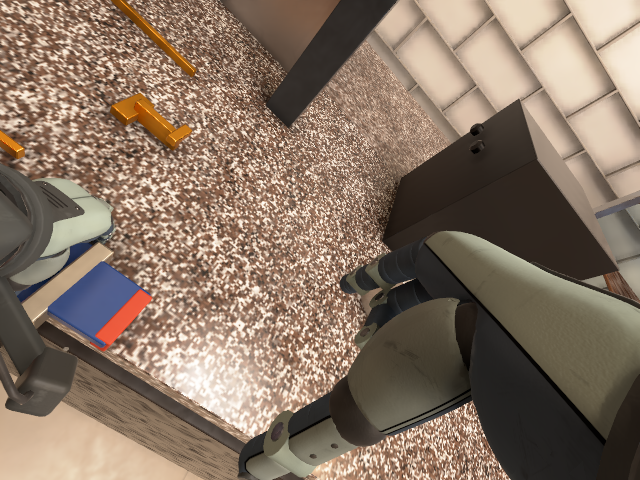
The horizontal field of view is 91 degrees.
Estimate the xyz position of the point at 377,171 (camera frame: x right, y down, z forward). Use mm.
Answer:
(141, -167, 767)

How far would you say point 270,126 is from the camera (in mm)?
580

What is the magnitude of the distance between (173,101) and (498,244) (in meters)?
0.588

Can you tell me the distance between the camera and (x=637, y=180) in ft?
3.920

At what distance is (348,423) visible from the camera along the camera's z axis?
0.083 meters

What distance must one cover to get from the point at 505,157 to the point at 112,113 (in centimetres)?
57.9

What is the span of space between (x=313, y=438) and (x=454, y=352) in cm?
4.9

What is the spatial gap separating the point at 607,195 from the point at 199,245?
5.196 feet

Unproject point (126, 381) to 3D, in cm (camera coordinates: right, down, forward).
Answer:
(-22.2, 16.2, 35.9)

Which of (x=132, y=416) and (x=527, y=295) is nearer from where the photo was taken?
(x=527, y=295)

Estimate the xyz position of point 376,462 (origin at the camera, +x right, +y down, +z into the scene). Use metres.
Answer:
(0.077, 0.305, 0.429)

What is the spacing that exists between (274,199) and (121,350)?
295 millimetres

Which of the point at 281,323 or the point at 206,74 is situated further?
the point at 206,74

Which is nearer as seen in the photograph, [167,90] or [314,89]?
[167,90]

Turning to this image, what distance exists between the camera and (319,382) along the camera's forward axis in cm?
42.4

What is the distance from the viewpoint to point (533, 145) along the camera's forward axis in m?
0.482

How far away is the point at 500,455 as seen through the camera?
2.33 inches

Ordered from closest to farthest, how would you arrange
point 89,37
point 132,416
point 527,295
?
point 527,295
point 89,37
point 132,416

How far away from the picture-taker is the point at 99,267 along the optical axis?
0.279m

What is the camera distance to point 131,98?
1.329 ft

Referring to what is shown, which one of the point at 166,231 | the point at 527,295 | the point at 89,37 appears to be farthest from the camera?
the point at 89,37

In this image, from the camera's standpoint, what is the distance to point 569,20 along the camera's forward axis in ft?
3.201

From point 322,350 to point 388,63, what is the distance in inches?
46.20
